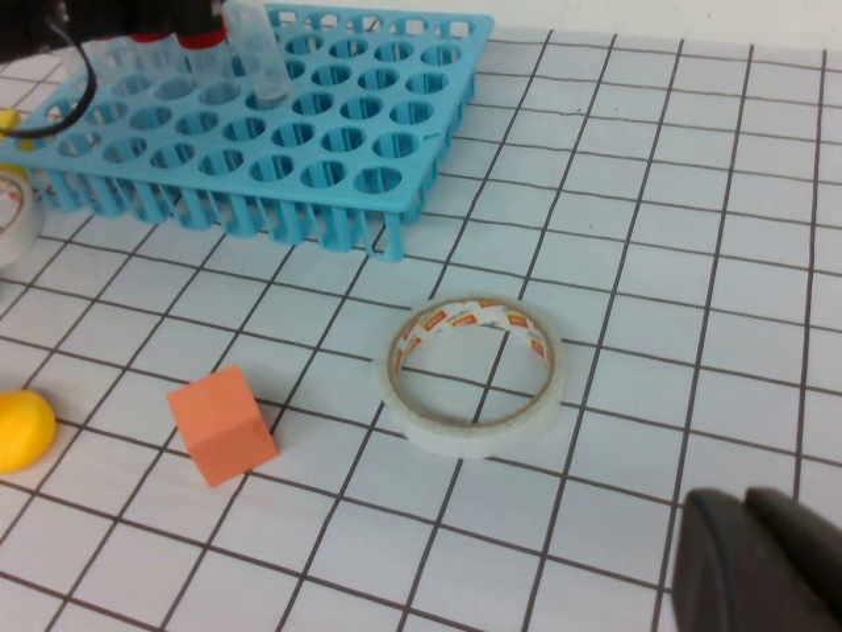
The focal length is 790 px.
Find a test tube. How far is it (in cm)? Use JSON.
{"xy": [253, 40], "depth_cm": 48.9}
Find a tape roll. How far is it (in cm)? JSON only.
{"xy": [449, 437], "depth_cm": 37.0}
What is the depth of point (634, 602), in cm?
33.1
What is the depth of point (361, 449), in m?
0.39
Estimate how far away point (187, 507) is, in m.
0.38
